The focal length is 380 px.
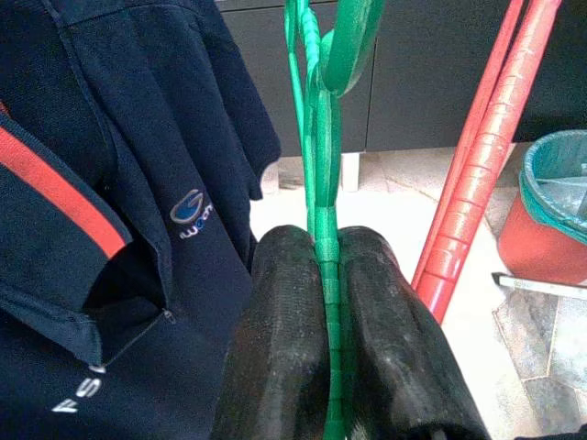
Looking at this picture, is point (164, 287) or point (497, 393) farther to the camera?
point (497, 393)

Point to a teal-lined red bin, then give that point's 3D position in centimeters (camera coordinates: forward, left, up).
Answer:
(550, 221), at (68.4, -46.4, -0.3)

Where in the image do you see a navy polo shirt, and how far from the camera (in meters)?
[138,182], 0.225 meters

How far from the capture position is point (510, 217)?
33.90 inches

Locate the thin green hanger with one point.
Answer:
[322,173]

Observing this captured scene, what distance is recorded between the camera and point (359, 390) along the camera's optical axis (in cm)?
6.3

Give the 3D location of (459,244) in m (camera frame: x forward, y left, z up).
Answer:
(0.128, -0.055, -0.008)

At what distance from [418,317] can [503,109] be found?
12.8cm

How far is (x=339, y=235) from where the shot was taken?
0.09m

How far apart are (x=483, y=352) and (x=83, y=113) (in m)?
0.83

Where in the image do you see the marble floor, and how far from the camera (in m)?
(477,330), 0.795 m

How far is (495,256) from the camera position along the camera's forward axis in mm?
884

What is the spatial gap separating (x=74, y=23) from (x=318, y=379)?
0.669 feet

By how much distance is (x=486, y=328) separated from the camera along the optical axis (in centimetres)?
79.6

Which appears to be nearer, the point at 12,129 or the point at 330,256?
the point at 330,256

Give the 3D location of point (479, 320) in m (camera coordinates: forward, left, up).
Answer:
(0.806, -0.391, -0.218)

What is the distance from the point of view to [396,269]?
0.246 feet

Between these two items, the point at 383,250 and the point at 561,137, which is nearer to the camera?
the point at 383,250

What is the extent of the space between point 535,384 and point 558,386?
1.63 inches

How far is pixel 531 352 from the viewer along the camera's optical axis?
0.76 meters

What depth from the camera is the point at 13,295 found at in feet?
0.52
